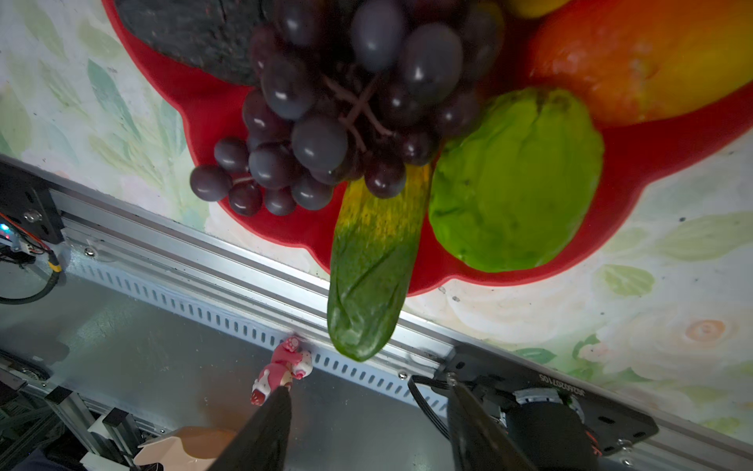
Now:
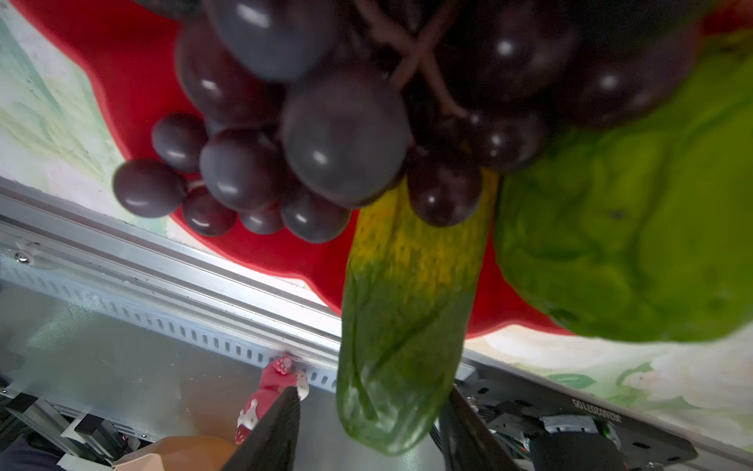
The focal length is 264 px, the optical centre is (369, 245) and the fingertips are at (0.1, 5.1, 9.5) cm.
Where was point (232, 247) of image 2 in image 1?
[259, 225]
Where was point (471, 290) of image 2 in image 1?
[411, 241]
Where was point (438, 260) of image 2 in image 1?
[387, 221]
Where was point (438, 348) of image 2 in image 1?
[389, 276]
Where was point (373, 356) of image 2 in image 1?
[348, 283]
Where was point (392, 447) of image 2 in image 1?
[362, 351]
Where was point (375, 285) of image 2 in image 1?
[349, 239]
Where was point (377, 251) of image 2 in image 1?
[351, 218]
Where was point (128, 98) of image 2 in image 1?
[201, 128]
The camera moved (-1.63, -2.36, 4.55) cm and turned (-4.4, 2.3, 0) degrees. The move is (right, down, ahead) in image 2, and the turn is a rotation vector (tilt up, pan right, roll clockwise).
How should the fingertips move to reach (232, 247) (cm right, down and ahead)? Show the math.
Match in image 1: (259, 225)
Lens distortion: small
With the camera's turn undone = (259, 225) rotated by (4.4, -2.3, 0) degrees = (245, 204)
Parallax in y = 204 - 247 = -43 px
Pixels from centre = 204 - 245 = -41 px
Depth = (focal length · move down - pixels from centre · move ahead) / parallax = (264 · (-2.36) - (-41) · 4.55) / (-43) = (-623.04 - (-186.55)) / (-43) = -436.49 / (-43) = 10.2 cm
Right of the camera = (x - centre x) · depth / focal length = (232 - 369) · 10.2 / 264 = -5.3 cm
Down from the camera = (y - centre y) · depth / focal length = (247 - 245) · 10.2 / 264 = 0.1 cm
From the fingertips = (right, down, depth) - fingertips = (-5.3, 0.1, 10.2) - (0.1, 5.1, 9.5) = (-5.4, -5.0, 0.7) cm
Between the fingers? no
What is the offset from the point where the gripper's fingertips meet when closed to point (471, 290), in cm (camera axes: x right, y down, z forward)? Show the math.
Match in image 1: (411, 241)
Lens distortion: small
With the camera's turn undone = (411, 241) rotated by (4.4, -2.3, 0) degrees = (400, 221)
Parallax in x = 400 - 471 = -71 px
Pixels from centre = 400 - 369 = 31 px
Depth = (focal length · move right - pixels from centre · move ahead) / parallax = (264 · (-1.63) - 31 · 4.55) / (-71) = (-430.32 - 141.05) / (-71) = -571.37 / (-71) = 8.0 cm
Right of the camera = (x - centre x) · depth / focal length = (471 - 369) · 8.0 / 264 = 3.1 cm
Down from the camera = (y - centre y) · depth / focal length = (290 - 245) · 8.0 / 264 = 1.4 cm
From the fingertips = (right, down, depth) - fingertips = (3.1, 1.4, 8.0) - (0.1, 5.1, 9.5) = (3.0, -3.7, -1.5) cm
Between the fingers? no
